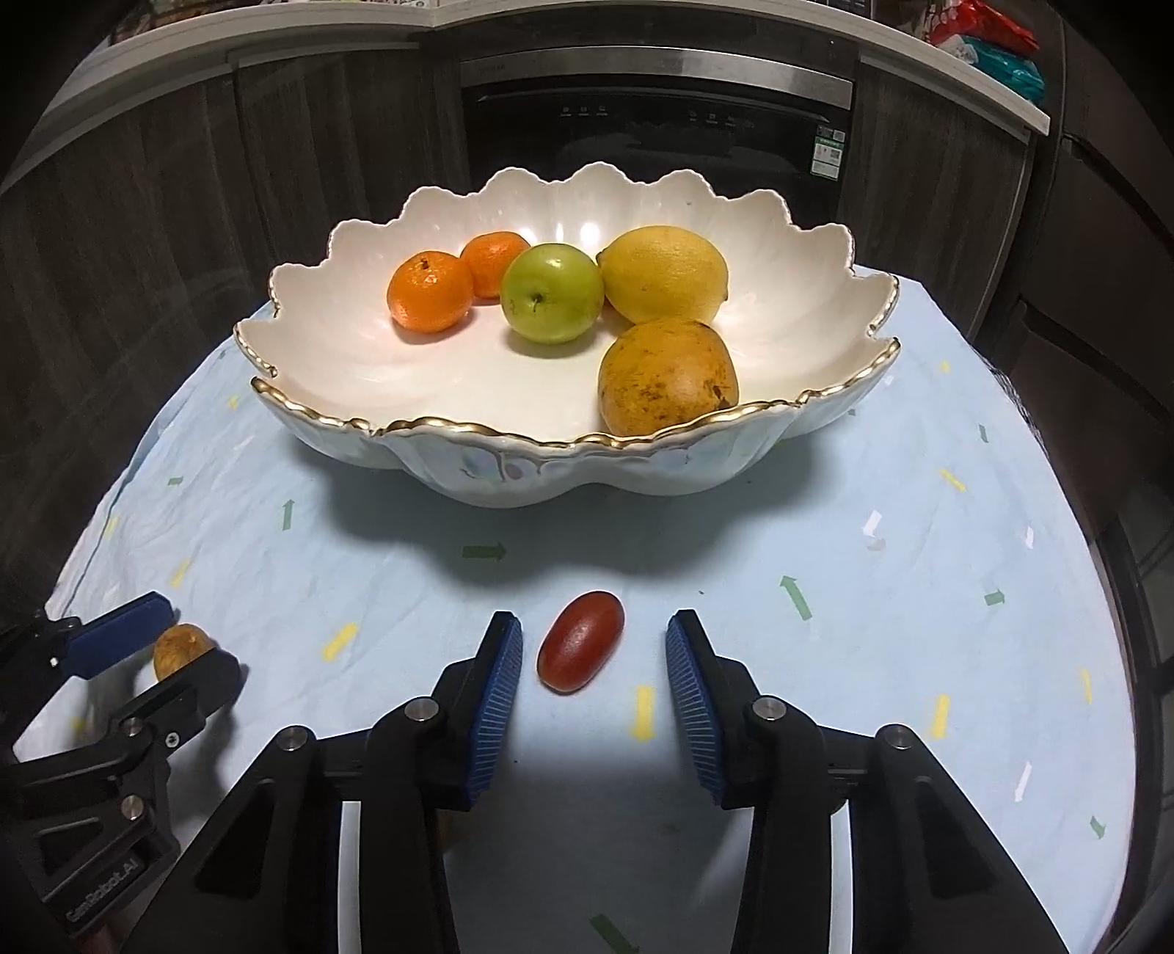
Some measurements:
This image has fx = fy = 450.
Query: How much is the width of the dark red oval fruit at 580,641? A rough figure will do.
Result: 17 millimeters
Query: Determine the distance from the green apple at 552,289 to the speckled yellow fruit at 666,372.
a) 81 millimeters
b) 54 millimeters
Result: a) 81 millimeters
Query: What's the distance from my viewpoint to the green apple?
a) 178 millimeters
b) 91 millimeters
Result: a) 178 millimeters
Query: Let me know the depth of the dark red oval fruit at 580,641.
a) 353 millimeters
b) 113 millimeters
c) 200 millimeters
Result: b) 113 millimeters
